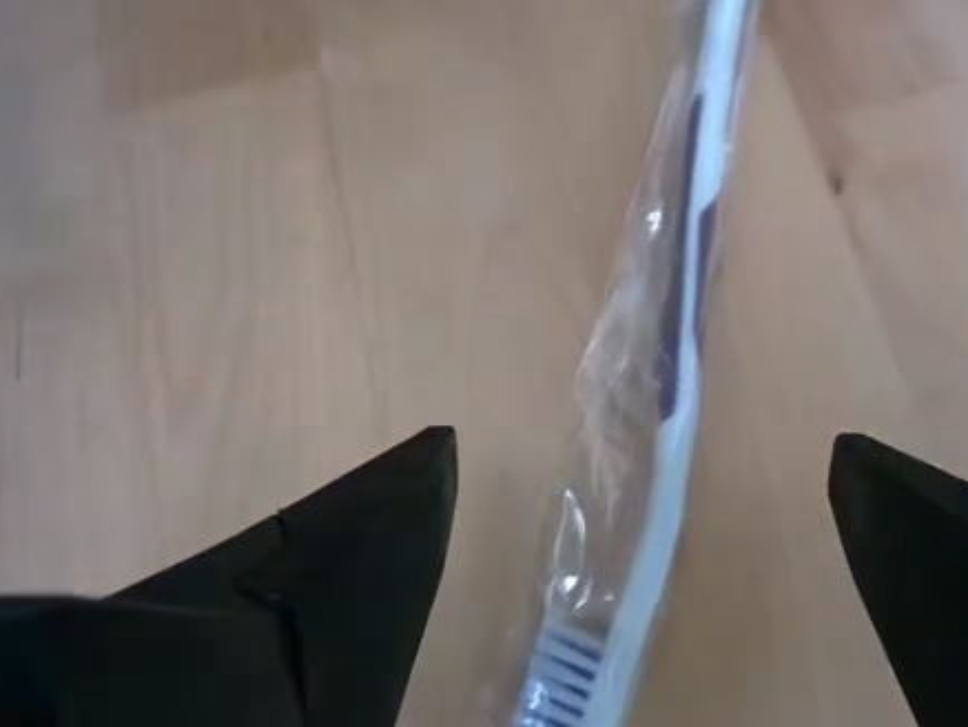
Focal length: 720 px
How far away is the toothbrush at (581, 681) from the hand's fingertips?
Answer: approx. 4.0cm
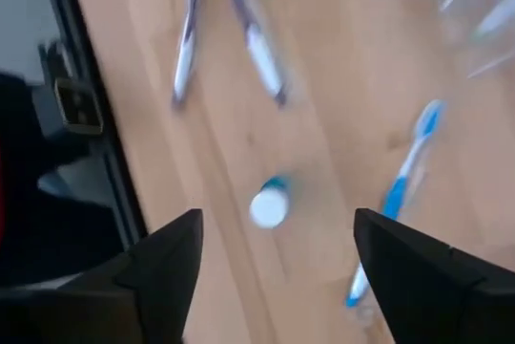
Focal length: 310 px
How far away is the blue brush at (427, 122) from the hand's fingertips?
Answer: approx. 19.3cm
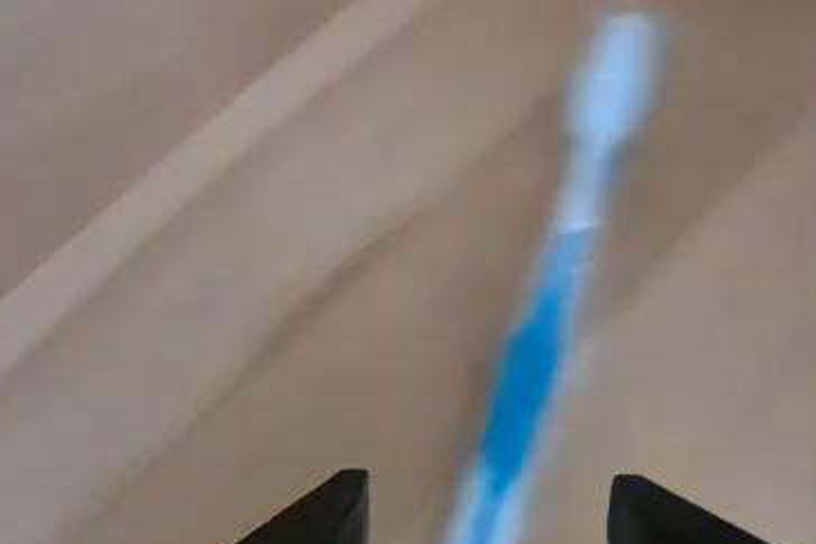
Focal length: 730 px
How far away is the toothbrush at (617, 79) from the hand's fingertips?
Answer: approx. 12.2cm
